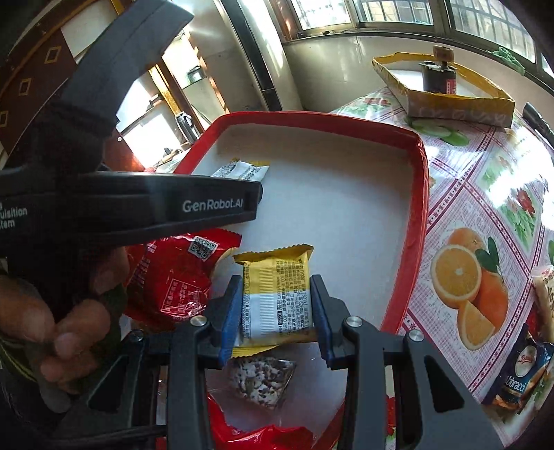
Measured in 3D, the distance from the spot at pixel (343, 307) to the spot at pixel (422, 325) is 6.3 centimetres.
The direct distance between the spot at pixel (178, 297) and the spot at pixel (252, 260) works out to 5.1 centimetres.
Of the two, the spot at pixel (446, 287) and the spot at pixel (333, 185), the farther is the spot at pixel (333, 185).
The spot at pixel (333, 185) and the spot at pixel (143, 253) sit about 13.7 centimetres from each other.
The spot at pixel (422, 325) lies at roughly 9.6 centimetres from the camera.
